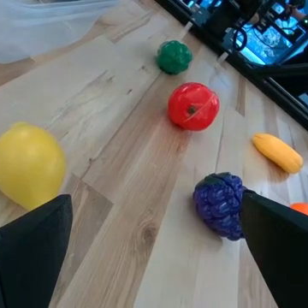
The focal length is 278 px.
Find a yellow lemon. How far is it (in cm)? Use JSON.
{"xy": [27, 164], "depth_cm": 15.3}
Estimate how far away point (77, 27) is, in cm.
28.4
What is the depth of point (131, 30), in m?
0.451
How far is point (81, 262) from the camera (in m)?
0.176
